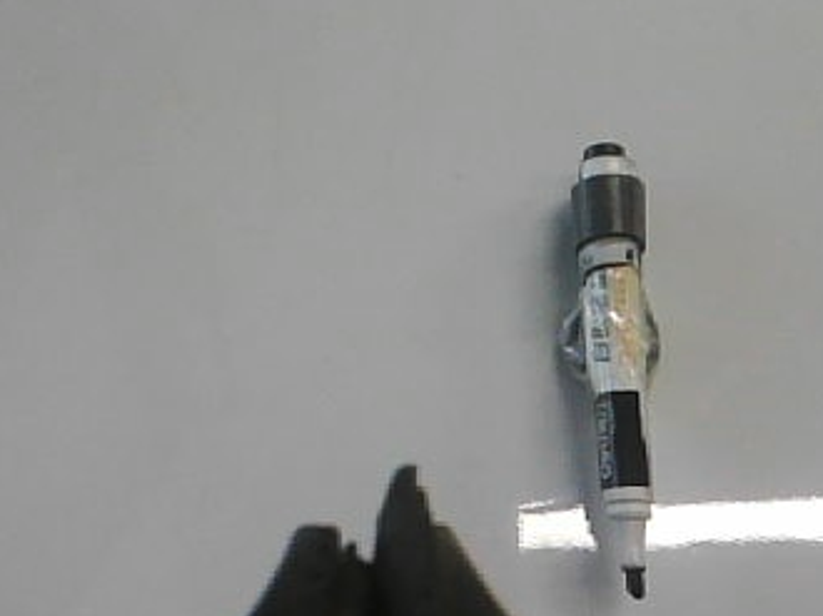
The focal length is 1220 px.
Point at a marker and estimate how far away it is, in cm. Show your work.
Location: (607, 195)
Edges: (605, 143), (629, 591)
Size in pixels = √((629 − 605)² + (591 − 143)²) = 449 px
Real size ≈ 13.5 cm
Depth = focal length × real size ÷ size in pixels = 1220 × 13.5 ÷ 449 = 36.7 cm
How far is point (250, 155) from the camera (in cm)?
40.9
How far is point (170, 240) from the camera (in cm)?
40.3
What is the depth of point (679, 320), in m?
0.386
